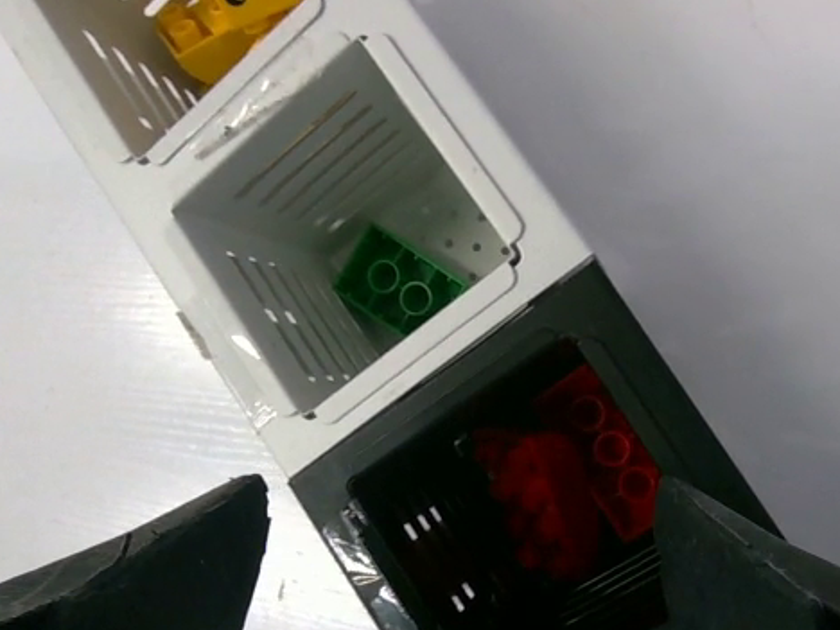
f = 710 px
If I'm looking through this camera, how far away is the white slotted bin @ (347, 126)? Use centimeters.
~22.4 cm

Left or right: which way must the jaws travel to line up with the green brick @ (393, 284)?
left

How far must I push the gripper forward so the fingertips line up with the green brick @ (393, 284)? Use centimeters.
~13.8 cm

